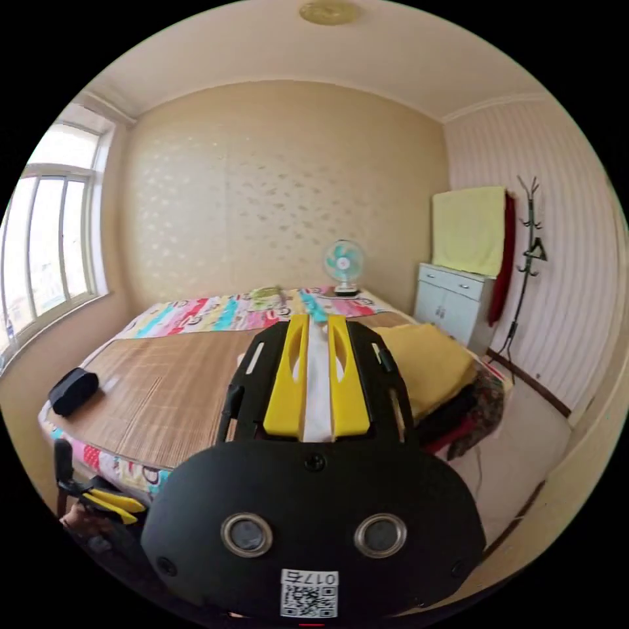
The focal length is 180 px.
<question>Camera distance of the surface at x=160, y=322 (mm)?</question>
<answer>1193 mm</answer>
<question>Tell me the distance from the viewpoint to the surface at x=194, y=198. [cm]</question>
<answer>131.9 cm</answer>
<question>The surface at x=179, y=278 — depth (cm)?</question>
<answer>157.6 cm</answer>
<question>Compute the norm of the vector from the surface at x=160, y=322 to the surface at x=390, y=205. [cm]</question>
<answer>250.5 cm</answer>
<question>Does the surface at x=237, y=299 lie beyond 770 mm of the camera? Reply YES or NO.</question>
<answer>YES</answer>
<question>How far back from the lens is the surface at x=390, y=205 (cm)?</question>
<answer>166.6 cm</answer>
